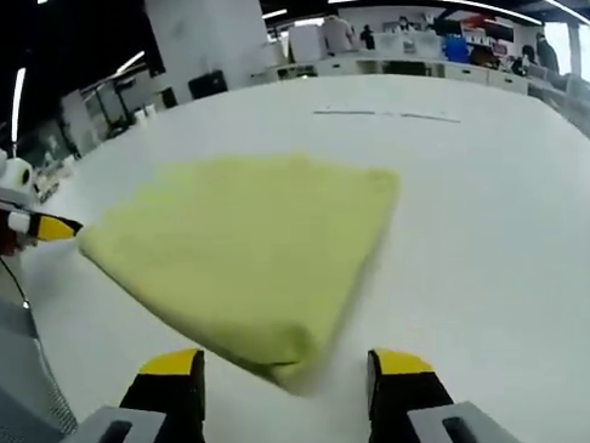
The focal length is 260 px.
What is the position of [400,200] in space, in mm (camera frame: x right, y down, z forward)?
(94, -19, 216)

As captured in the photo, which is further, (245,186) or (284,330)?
(245,186)

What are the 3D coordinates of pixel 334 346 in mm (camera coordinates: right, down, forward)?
(22, 67, 126)

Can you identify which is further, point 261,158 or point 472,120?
point 472,120

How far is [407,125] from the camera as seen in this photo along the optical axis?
367 mm

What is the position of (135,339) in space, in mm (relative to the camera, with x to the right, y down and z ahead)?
(-117, 85, 148)

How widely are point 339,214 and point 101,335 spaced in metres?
0.225

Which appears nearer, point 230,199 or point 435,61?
point 230,199

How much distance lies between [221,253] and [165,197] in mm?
162

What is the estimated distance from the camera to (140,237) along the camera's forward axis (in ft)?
0.818

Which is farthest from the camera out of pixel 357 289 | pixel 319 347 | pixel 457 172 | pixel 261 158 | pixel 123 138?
pixel 123 138

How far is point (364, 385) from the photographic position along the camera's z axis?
105 millimetres

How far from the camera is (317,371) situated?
0.377 feet

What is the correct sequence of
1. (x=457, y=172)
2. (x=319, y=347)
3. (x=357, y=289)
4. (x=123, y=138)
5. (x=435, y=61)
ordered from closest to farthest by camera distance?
(x=319, y=347) < (x=357, y=289) < (x=457, y=172) < (x=123, y=138) < (x=435, y=61)

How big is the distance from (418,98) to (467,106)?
4.76 inches

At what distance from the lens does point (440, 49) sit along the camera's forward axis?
1.603 metres

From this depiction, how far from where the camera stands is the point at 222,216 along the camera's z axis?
0.793ft

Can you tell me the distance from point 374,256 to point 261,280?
80 millimetres

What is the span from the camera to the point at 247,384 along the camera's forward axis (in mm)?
115

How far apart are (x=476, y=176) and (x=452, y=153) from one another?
6.0cm

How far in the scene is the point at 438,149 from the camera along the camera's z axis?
0.286m

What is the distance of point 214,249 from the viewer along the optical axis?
0.207m

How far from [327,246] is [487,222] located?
0.465 ft
